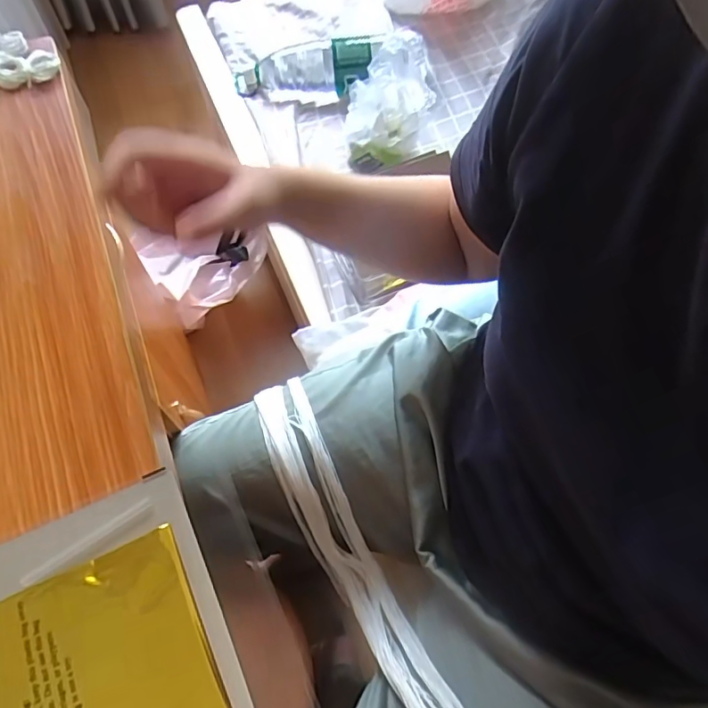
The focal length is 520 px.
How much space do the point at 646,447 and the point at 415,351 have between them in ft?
1.041

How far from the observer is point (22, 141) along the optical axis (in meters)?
0.439

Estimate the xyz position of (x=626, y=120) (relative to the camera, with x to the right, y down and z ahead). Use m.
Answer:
(0.127, -0.109, 0.244)

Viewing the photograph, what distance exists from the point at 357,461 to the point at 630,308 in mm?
336

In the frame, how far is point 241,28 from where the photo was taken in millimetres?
1019

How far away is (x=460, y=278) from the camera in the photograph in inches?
20.91

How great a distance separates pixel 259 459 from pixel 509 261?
1.123 feet

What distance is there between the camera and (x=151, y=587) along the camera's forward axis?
29.1 cm

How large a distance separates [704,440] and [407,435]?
318mm

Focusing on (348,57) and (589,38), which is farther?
(348,57)

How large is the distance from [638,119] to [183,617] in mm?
341

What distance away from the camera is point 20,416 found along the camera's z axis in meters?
0.340

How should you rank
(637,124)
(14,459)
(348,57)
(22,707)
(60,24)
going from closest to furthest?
(637,124) < (22,707) < (14,459) < (348,57) < (60,24)

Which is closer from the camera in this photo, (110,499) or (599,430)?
(599,430)

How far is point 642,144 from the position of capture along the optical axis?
240 mm

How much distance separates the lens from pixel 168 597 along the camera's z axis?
0.951 ft

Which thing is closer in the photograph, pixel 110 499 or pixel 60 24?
pixel 110 499

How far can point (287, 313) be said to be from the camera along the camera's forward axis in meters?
1.300

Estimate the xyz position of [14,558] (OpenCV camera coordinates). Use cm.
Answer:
(-19.7, 11.9, 30.3)

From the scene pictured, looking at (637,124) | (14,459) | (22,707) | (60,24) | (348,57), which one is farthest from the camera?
(60,24)

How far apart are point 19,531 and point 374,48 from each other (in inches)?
36.46

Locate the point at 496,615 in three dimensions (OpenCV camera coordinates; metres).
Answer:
(0.128, 0.236, 0.471)

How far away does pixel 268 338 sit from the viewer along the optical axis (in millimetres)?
1313
